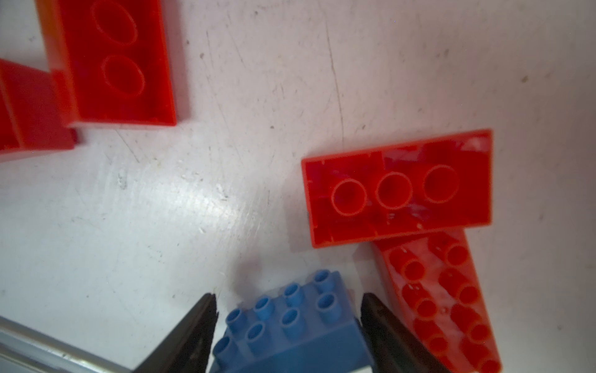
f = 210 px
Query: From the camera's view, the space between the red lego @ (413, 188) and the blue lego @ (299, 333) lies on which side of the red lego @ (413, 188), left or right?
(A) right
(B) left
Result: (B) left
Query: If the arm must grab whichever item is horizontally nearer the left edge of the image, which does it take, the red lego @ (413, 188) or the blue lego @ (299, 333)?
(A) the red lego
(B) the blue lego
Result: (B) the blue lego
